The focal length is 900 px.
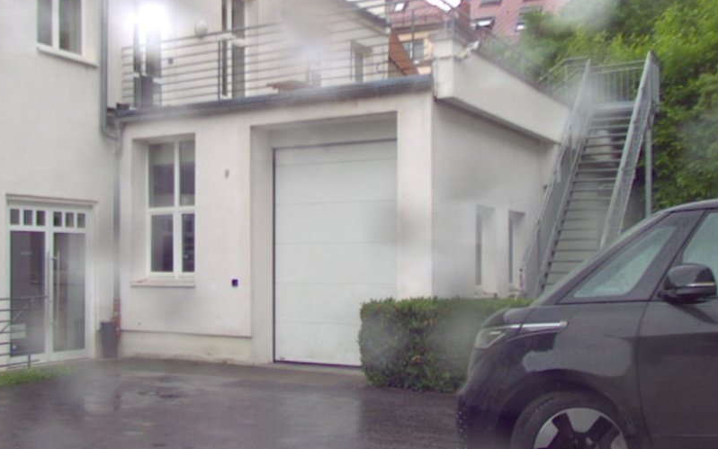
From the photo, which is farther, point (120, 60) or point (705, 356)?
point (120, 60)

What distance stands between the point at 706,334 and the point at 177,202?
12179 mm

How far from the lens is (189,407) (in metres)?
14.0

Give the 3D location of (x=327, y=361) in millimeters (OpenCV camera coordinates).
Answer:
(-532, 2056, 13891)

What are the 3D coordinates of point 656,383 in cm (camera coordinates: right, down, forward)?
(166, 88, 534)

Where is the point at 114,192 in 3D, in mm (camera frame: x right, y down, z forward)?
(-4175, -541, 14920)

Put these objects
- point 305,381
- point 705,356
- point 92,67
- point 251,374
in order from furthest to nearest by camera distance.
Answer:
1. point 92,67
2. point 251,374
3. point 305,381
4. point 705,356

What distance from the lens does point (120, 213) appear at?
14.7 m

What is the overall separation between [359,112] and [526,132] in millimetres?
4376

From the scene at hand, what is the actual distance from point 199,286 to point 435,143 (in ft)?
14.4

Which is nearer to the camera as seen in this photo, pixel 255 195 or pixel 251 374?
pixel 251 374

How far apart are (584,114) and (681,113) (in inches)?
149

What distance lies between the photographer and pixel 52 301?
13.8 meters

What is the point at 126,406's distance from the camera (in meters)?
14.7

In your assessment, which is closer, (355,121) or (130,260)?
(355,121)

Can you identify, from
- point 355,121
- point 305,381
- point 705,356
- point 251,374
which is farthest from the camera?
point 355,121

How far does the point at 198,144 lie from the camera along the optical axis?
1418cm

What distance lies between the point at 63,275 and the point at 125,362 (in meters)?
2.12

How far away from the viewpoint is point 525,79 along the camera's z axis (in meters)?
15.5

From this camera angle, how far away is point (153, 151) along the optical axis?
15260mm

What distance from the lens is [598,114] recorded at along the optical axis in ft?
64.6

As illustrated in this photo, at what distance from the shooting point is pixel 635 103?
772 inches

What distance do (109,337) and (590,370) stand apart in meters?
10.5
